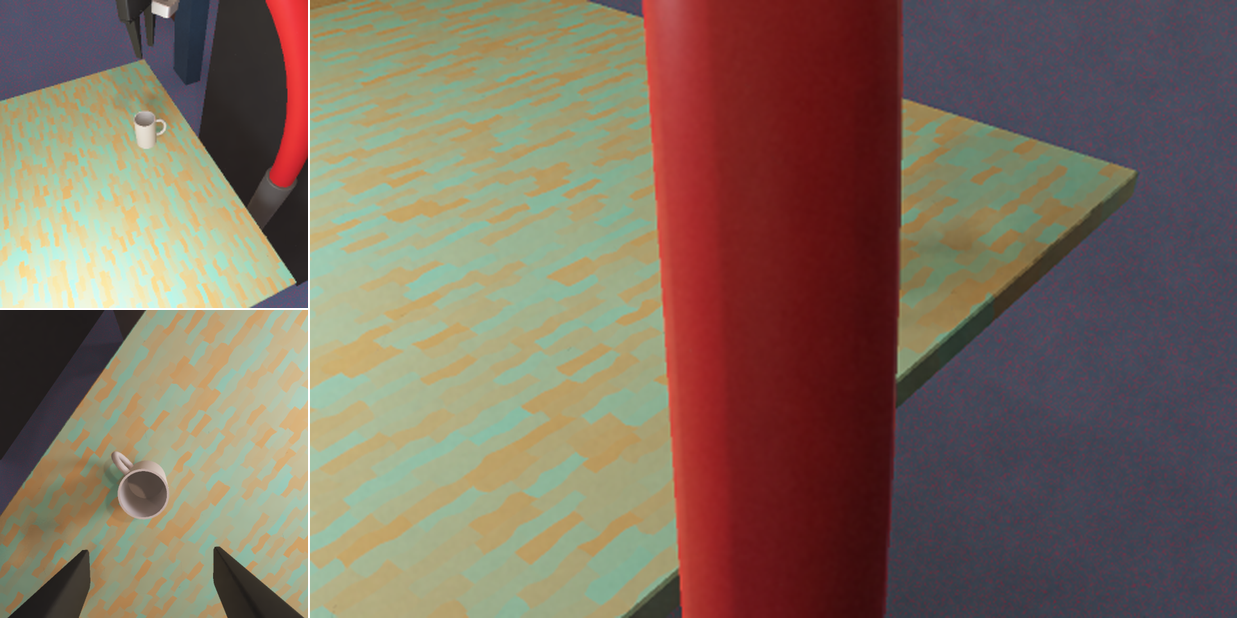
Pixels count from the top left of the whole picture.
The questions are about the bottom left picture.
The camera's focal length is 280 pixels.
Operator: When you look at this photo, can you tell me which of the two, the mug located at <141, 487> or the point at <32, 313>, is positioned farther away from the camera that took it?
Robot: The point at <32, 313>
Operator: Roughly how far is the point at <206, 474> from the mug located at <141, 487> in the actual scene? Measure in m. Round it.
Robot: Approx. 0.11 meters
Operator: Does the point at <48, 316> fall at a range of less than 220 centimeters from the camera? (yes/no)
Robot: Yes
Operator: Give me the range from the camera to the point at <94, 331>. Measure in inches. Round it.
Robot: Approx. 48 inches
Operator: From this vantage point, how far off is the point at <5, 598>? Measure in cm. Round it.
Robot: Approx. 51 centimeters
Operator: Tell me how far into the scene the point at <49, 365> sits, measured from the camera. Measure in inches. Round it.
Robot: Approx. 43 inches
